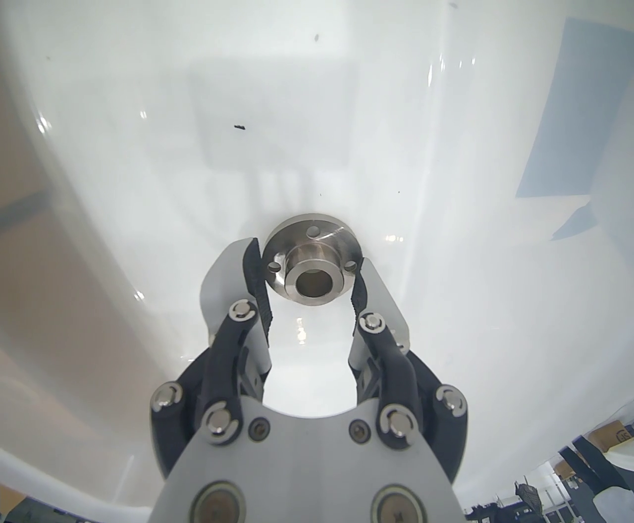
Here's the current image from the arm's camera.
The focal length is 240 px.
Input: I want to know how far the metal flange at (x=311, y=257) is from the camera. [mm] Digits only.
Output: 117
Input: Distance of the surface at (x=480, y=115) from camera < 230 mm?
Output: yep
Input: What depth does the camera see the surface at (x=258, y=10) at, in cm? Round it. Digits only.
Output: 8
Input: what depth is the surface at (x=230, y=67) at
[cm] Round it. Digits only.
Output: 9
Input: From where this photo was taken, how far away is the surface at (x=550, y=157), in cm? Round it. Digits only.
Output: 11
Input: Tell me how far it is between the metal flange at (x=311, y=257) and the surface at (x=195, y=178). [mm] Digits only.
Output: 67
